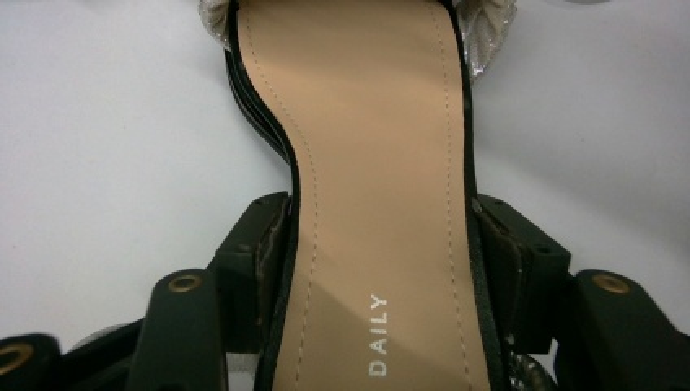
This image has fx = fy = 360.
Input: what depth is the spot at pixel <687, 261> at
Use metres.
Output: 0.115 m
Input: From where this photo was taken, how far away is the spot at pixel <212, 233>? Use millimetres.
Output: 122 mm
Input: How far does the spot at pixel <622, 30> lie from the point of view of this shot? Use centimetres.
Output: 13.6 cm
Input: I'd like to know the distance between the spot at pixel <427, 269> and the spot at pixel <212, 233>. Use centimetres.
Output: 7.7 cm
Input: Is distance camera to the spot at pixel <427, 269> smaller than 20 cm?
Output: yes
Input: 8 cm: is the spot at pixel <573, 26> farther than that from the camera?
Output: yes
